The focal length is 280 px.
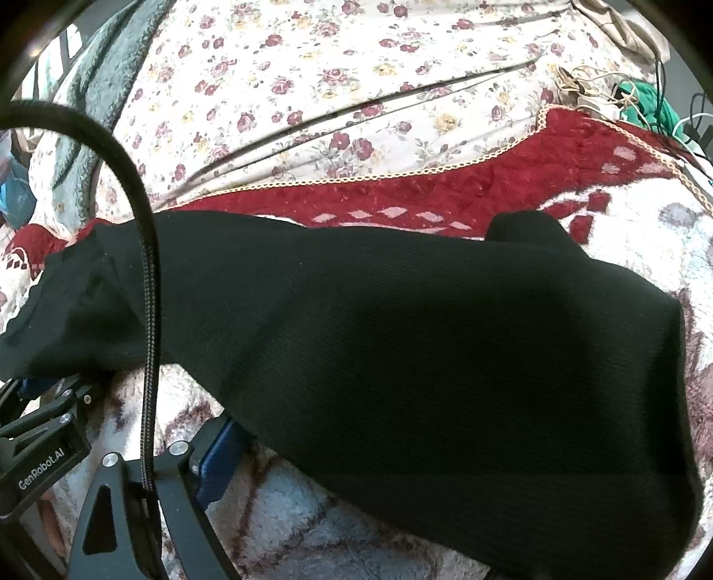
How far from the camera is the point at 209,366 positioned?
0.297 feet

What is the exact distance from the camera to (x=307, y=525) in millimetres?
73

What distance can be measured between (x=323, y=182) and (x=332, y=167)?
0.020 metres

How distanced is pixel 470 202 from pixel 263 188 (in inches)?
9.03

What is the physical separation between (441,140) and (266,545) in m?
0.344

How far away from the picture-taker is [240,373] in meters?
0.085

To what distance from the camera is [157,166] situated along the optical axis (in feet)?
0.891

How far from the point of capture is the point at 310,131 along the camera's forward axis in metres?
0.248

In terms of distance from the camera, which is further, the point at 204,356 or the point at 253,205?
the point at 253,205

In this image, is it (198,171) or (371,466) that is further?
(198,171)

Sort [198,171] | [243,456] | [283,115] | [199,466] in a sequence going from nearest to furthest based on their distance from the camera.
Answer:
[199,466]
[243,456]
[283,115]
[198,171]

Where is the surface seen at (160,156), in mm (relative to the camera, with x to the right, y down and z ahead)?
(-283, -229, 265)

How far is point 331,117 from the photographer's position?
0.786 feet

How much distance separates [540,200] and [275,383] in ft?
0.796

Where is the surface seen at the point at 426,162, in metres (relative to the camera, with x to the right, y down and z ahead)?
(0.074, -0.170, 0.261)

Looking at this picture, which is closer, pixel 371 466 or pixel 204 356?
pixel 371 466

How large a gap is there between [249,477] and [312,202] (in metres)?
0.231

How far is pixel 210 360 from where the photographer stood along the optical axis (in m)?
0.091

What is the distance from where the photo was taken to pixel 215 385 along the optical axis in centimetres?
8.9

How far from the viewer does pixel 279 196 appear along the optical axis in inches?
10.19

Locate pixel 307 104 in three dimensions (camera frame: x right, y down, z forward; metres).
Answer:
(-0.057, -0.236, 0.234)

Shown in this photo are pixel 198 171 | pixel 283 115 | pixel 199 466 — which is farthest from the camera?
pixel 198 171

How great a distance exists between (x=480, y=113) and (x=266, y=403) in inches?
12.92
